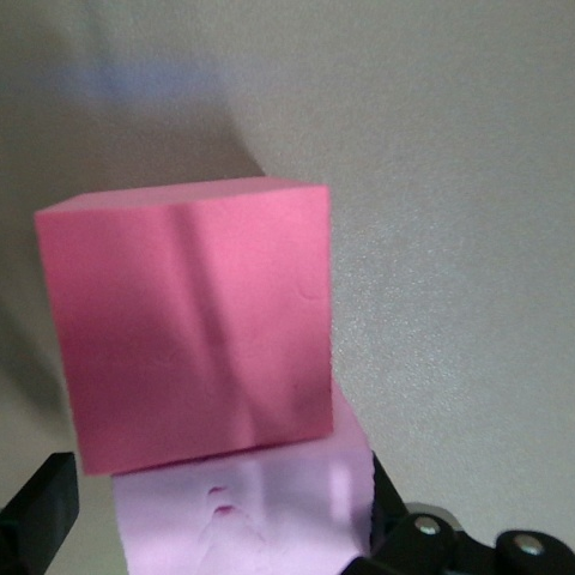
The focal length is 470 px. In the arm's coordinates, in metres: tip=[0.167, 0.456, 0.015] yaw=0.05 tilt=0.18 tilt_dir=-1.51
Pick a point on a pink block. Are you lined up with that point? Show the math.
Pink block: pixel (242, 522)
Going straight down, the gripper lands at: (214, 458)
Error right in the image: about 0.010 m
Error up in the image: about 0.014 m (measured in the arm's xy plane; from this camera angle, the point appears below the landing spot)
Image right, in the arm's axes = (cos(yaw), sin(yaw)) = (cos(0.05), sin(0.05)) = (0.999, 0.050)
Image up, in the arm's axes = (-sin(yaw), cos(yaw)) = (-0.050, 0.999)
Move = error right * image right + error up * image up = 0.010 * (0.999, 0.050) + 0.014 * (-0.050, 0.999) = (0.009, 0.014) m
Goal = tip + move = (0.167, 0.456) + (0.009, 0.014) = (0.176, 0.470) m
Length of the move = sqrt(0.009^2 + 0.014^2) = 0.017 m
Lined up (within 0.02 m)? 0.017 < 0.02, so yes
